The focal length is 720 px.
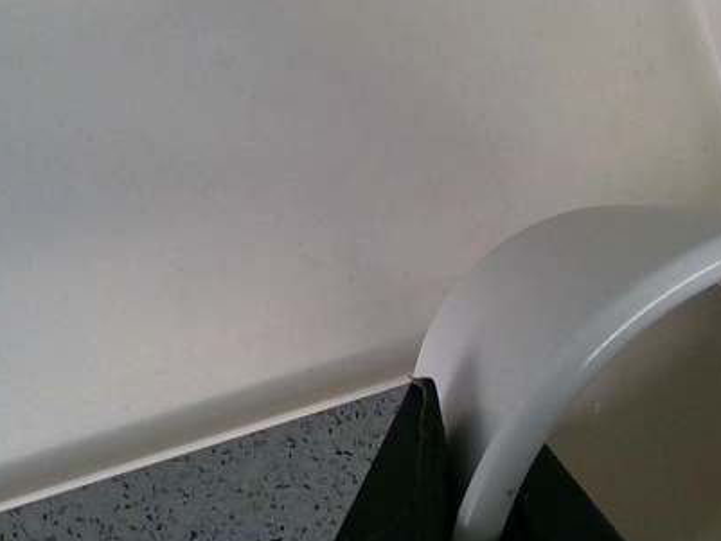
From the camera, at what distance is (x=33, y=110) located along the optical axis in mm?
214

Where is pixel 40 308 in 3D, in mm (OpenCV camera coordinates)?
(-93, 11, 212)

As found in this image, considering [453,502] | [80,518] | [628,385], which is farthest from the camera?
[80,518]

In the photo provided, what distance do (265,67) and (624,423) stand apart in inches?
5.55

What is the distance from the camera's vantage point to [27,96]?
215 mm

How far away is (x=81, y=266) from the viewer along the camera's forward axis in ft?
0.698

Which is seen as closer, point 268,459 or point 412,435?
point 412,435

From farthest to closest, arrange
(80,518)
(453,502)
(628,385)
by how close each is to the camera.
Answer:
(80,518)
(628,385)
(453,502)

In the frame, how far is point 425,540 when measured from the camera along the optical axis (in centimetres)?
6.9

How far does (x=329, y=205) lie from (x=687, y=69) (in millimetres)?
119

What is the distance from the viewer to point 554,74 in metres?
0.216

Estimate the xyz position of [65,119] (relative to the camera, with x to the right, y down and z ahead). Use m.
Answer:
(-0.088, -0.045, 0.214)

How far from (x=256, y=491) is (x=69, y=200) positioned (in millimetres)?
102

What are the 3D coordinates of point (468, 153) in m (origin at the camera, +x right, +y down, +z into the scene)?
(0.033, -0.035, 0.215)

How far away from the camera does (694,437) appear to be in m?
0.160

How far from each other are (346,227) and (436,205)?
0.028 m

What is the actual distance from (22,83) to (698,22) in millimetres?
207

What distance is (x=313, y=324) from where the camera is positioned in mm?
212

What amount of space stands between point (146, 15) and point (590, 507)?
7.70 inches

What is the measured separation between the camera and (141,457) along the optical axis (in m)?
0.203

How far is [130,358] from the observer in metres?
0.212

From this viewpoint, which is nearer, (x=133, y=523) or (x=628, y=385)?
(x=628, y=385)

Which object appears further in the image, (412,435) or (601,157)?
(601,157)
